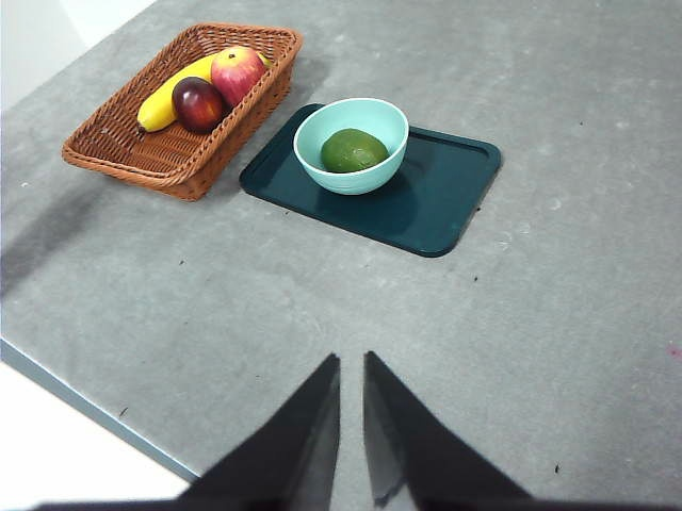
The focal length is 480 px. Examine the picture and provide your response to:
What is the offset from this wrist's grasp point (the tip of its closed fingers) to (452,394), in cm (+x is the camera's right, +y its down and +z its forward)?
(8.0, 8.1, 25.4)

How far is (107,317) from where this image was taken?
0.478m

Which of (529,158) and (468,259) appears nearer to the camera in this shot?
(468,259)

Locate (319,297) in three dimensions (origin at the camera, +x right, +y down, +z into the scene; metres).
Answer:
(-0.029, 0.041, 0.451)

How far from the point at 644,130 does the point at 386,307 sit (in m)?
0.339

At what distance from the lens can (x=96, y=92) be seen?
0.740 meters

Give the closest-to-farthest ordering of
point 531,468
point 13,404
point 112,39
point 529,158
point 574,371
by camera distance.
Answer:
point 531,468
point 574,371
point 13,404
point 529,158
point 112,39

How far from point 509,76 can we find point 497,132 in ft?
0.348

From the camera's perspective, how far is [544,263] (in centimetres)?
43.5

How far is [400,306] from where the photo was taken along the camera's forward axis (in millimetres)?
432

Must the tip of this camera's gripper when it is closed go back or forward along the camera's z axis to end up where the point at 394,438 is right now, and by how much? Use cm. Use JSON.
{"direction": "back", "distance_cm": 4.2}

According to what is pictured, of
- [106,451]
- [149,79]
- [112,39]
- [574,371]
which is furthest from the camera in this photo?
[112,39]

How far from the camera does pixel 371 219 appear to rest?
1.623ft

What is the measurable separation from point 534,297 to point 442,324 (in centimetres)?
8.2

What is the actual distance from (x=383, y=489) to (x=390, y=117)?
1.488 ft

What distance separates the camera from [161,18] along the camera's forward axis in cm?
85.5

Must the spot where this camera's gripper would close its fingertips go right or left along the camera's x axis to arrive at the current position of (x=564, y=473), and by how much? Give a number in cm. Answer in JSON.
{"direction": "right", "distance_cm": 14.7}

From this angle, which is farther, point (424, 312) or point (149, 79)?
point (149, 79)

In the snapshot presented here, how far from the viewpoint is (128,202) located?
0.577m

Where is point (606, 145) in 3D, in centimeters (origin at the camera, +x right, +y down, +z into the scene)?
(27.0, -11.4, 50.6)

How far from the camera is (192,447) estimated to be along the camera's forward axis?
385mm

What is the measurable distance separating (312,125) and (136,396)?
0.313 m

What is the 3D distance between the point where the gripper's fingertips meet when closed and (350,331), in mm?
304

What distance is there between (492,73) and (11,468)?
65.3 centimetres

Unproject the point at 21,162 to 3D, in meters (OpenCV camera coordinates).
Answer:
(-0.450, -0.126, 0.662)

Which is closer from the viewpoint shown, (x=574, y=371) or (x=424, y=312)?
(x=574, y=371)

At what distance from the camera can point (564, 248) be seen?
1.445 ft
